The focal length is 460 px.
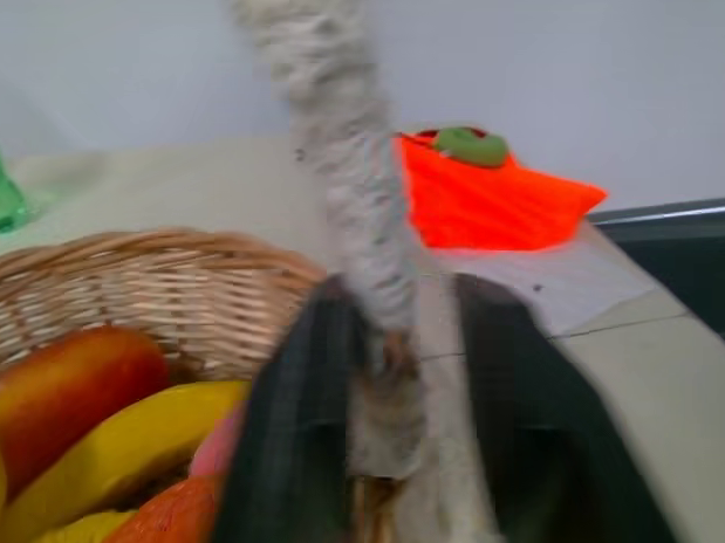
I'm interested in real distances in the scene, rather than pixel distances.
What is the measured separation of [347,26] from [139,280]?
0.624ft

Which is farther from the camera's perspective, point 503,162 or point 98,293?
point 503,162

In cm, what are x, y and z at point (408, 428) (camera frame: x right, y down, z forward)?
(0.9, 3.3, 9.6)

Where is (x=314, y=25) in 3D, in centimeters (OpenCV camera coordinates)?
(-0.7, -3.5, 6.5)

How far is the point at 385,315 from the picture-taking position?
0.084 meters

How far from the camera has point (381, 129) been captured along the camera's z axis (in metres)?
0.075

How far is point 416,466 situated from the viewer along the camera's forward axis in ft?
0.346

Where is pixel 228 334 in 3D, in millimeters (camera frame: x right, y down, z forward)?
(-65, 30, 224)

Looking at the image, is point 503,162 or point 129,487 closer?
point 129,487

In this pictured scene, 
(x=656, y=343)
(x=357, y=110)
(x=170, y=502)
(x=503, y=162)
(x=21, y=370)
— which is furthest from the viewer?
(x=503, y=162)

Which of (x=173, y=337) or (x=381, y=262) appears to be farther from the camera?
(x=173, y=337)

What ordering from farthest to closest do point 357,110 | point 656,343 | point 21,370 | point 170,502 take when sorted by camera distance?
point 656,343 → point 21,370 → point 170,502 → point 357,110

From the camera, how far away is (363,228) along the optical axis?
79mm

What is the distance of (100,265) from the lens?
0.697 feet

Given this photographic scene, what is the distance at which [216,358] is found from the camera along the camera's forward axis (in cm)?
23.1

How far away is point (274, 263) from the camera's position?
19.8cm

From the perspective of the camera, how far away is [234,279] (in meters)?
0.213

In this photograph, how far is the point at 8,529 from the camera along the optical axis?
16.1 centimetres

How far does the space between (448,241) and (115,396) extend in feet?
0.821

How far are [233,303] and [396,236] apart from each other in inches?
6.07

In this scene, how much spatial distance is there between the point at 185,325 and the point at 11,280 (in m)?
0.076
